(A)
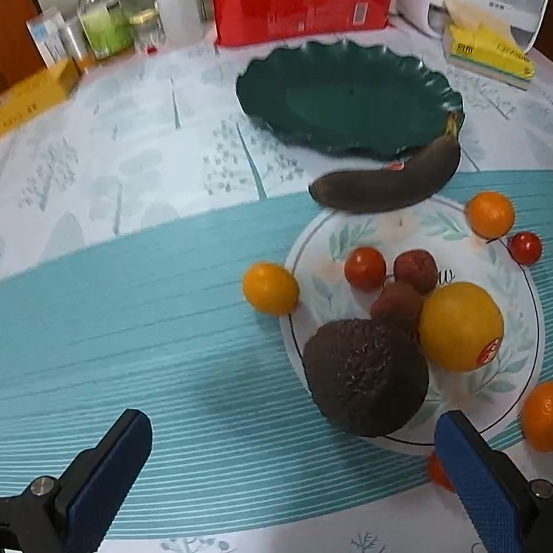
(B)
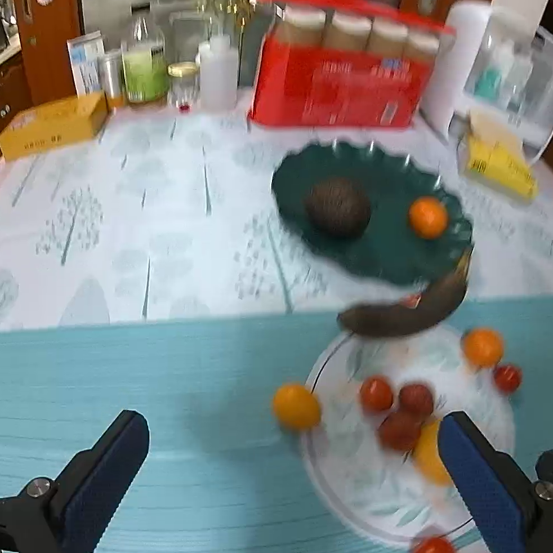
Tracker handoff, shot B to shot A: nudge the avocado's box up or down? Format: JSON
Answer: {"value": "down"}
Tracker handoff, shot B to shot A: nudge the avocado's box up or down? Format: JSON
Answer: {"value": "down"}
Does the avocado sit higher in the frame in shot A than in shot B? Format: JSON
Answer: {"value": "no"}
